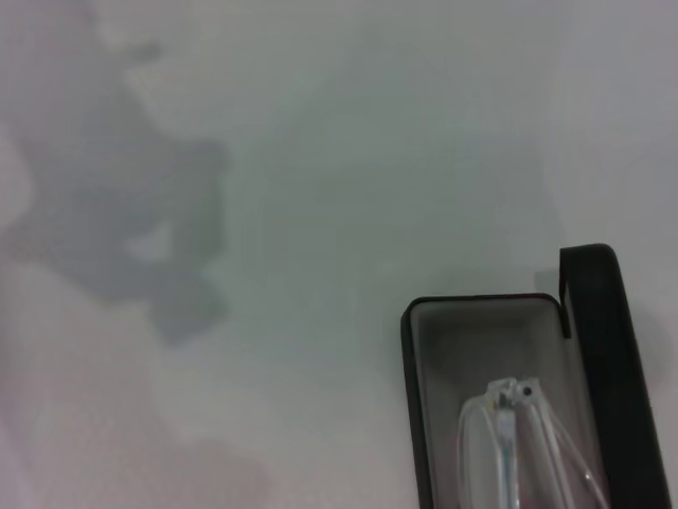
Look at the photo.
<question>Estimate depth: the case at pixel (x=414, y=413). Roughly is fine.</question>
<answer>around 26cm</answer>
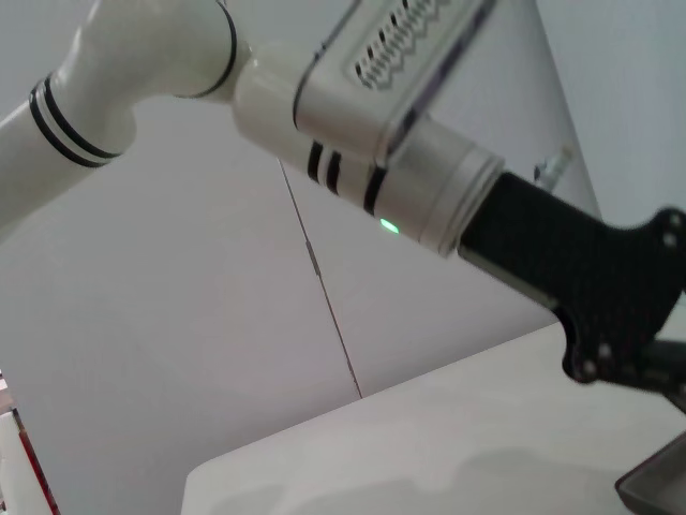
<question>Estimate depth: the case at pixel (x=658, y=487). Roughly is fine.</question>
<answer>around 43cm</answer>
